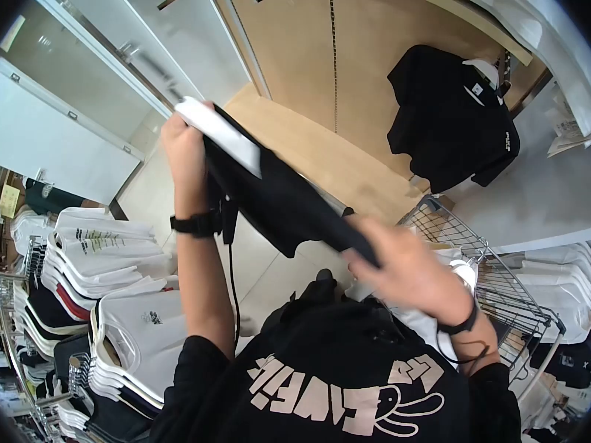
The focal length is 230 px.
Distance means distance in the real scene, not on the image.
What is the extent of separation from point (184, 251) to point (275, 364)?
20.0 cm

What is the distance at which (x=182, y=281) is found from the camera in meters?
0.303

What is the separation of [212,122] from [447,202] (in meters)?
1.616

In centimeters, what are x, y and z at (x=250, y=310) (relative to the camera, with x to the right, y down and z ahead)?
(-31.6, 62.2, 148.2)

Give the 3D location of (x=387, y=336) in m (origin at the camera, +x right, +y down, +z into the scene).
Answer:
(0.141, 0.175, 0.295)

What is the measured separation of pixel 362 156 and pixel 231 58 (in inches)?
46.91

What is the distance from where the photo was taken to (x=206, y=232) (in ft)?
1.060

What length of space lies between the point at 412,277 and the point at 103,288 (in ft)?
3.181

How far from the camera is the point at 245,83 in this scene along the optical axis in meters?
1.579

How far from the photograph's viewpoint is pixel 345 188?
134.7 centimetres

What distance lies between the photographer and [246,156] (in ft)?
0.664

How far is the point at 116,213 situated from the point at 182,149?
94.47 inches

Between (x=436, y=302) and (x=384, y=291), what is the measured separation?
5.9 cm

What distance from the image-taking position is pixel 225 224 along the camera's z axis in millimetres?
349

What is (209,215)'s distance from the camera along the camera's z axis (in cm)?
32.7

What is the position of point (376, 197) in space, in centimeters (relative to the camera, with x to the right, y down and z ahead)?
(51.8, -15.5, 138.8)

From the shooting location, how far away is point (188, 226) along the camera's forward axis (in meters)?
0.300

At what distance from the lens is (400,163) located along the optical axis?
4.303ft
